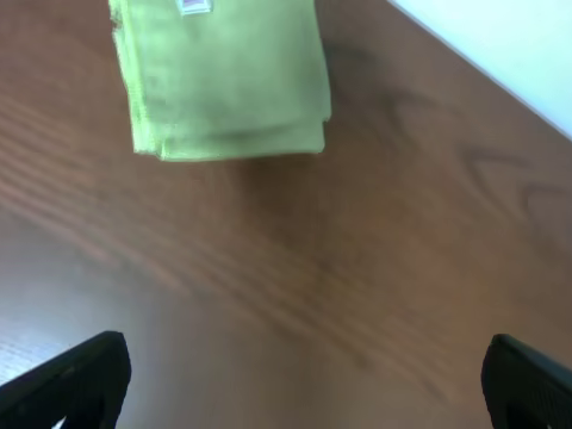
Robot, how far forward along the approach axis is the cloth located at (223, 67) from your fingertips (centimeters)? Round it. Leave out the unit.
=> 25
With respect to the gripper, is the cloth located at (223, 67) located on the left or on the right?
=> left
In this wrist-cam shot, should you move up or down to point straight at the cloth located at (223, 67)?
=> up
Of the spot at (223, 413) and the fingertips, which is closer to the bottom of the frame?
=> the spot at (223, 413)
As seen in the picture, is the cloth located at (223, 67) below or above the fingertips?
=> above
